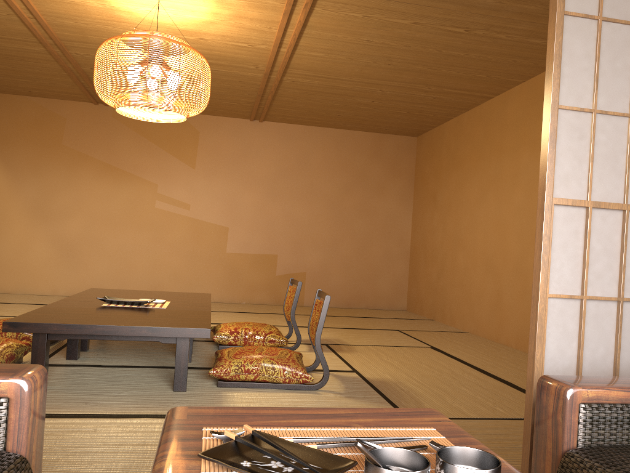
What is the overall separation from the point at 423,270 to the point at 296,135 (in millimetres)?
2531

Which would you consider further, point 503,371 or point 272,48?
point 272,48

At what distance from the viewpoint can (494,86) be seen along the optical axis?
5.35 m

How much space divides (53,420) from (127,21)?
3.21 meters

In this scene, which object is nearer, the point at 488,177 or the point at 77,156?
the point at 488,177

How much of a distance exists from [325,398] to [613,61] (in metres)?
2.48

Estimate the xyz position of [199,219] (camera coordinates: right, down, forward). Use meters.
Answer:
(-1.54, -0.37, 7.30)

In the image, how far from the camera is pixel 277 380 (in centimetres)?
306

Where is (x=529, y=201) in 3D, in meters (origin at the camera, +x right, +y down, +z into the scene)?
(1.95, -0.42, 4.95)

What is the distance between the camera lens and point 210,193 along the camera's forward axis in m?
7.32

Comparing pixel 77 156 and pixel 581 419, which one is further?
pixel 77 156

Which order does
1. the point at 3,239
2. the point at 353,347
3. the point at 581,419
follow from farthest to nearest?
the point at 3,239 → the point at 353,347 → the point at 581,419

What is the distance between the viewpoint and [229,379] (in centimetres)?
303

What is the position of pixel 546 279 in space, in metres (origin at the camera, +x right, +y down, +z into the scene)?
(0.72, 0.10, 1.69)

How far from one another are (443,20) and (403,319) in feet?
12.5

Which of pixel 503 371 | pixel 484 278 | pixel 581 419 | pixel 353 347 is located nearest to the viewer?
pixel 581 419

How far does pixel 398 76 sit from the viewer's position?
5.21m

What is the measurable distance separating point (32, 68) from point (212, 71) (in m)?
1.96

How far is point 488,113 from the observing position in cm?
582

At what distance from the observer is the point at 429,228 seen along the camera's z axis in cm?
721

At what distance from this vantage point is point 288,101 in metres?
6.36

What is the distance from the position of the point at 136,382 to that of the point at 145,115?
6.90 feet

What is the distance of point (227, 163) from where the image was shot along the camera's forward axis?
736 centimetres
